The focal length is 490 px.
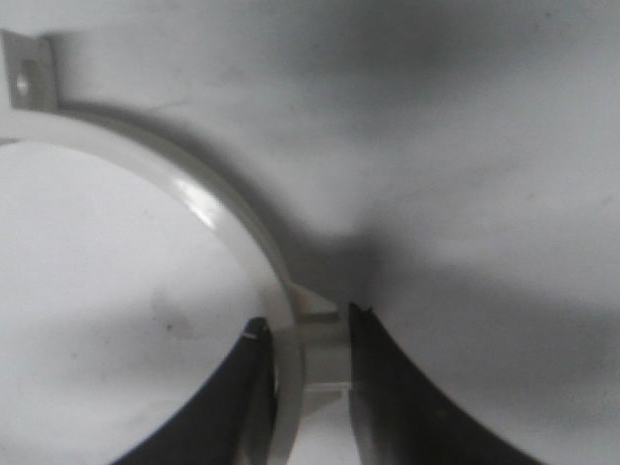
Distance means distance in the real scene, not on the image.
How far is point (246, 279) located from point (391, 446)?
75 millimetres

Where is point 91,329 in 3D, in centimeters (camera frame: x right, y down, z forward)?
(-6.0, 2.7, 13.6)

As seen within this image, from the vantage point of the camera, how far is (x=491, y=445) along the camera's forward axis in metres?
0.065

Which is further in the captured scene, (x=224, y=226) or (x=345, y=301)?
(x=345, y=301)

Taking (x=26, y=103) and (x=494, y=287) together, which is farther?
(x=494, y=287)

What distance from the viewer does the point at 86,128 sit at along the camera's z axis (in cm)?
10.1

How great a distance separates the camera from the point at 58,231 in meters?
0.129

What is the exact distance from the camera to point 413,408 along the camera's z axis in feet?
0.248

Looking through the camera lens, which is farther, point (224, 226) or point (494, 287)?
point (494, 287)

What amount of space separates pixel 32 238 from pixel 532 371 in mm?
143

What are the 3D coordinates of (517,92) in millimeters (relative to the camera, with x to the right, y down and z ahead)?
(52, -35, 123)

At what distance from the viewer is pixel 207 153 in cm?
12.4

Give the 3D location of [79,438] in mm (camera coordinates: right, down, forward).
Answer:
(-68, 60, 145)

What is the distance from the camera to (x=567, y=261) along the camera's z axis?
135mm

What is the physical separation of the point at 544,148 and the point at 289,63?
6.9 cm

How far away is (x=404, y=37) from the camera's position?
0.119 metres

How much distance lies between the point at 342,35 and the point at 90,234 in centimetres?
8.2

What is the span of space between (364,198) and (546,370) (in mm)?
74

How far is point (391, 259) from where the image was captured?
134 millimetres

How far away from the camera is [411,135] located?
0.125 metres

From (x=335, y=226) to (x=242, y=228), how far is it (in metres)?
0.031
